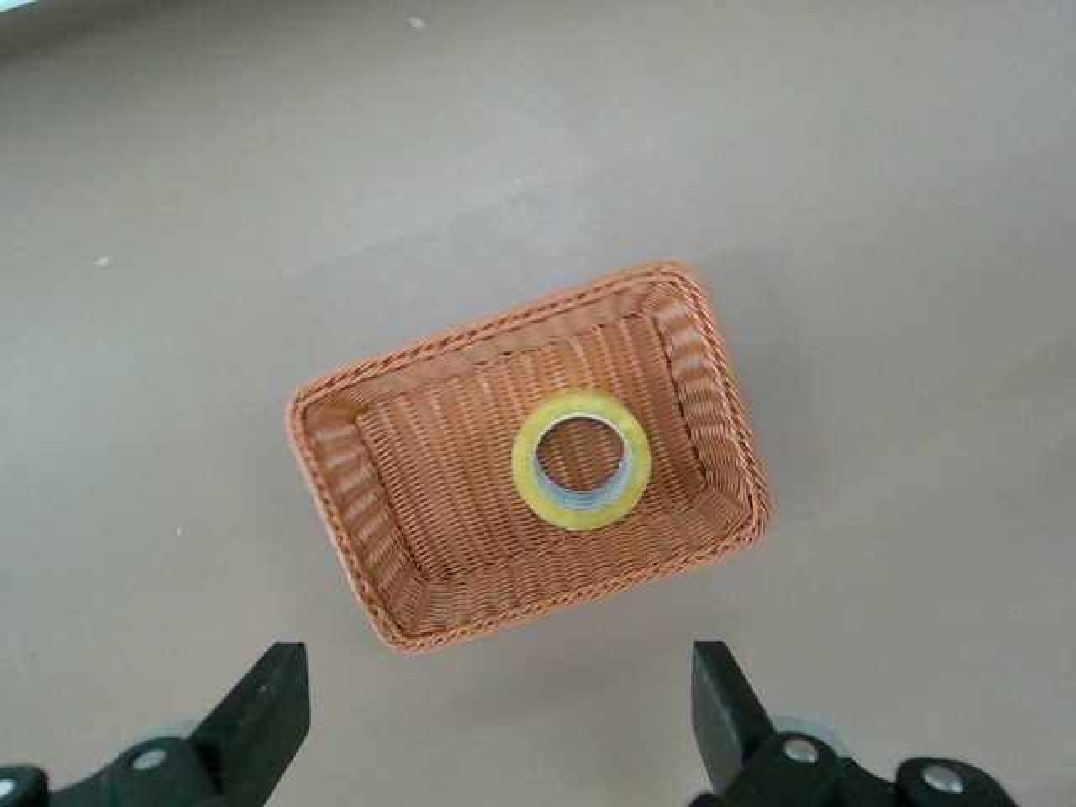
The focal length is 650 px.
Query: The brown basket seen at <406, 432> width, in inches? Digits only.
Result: 13.1
